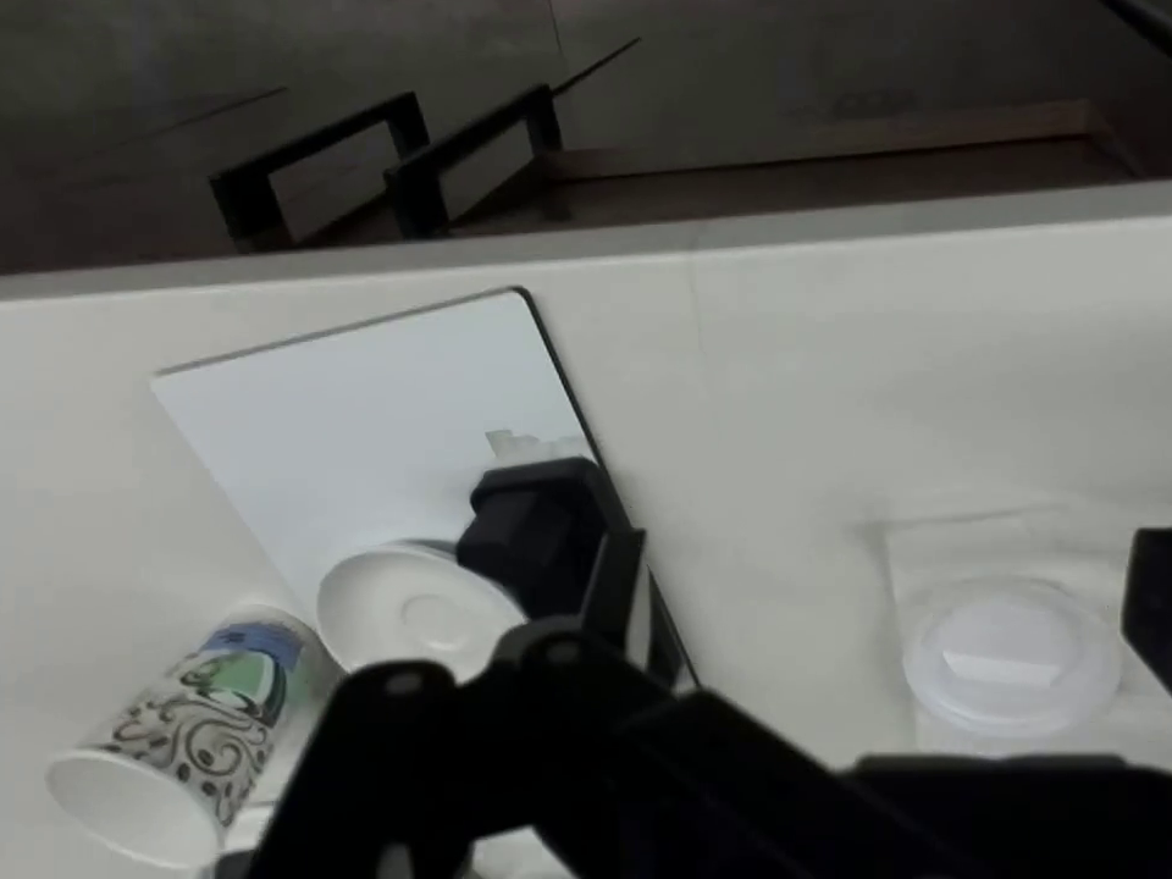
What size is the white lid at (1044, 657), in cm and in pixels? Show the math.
True size: about 9.7 cm
Endpoints: (904, 657), (1120, 657)
Size in the image = 1120 - 904 = 216 px
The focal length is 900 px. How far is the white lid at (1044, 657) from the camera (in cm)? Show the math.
Depth = focal length * true size / size in the image = 900 * 9.7 / 216 = 40.4 cm
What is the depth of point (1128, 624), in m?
0.16
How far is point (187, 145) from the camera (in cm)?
147.8
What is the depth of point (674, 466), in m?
0.40
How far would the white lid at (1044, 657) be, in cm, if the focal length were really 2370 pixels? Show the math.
Depth = focal length * true size / size in the image = 2370 * 9.7 / 216 = 106.4 cm
